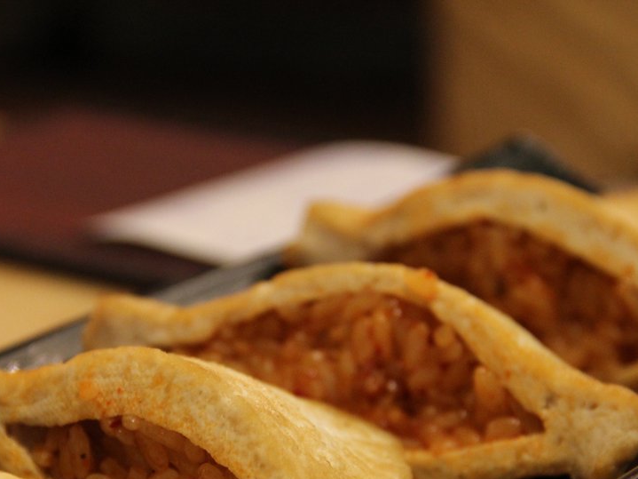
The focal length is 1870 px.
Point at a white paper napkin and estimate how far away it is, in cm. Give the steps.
Pixel: (269, 198)
Edges: (99, 236), (451, 156)
Apparent span = √((451 − 99)² + (236 − 156)²) = 361 px
Real span ≈ 7.6 cm
Depth = focal length × real span / apparent span = 1870 × 7.6 / 361 = 39.4 cm
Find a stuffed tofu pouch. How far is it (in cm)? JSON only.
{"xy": [407, 373], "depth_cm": 26.4}
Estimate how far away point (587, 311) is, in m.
0.285
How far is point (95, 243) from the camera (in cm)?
36.8
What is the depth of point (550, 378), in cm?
25.3
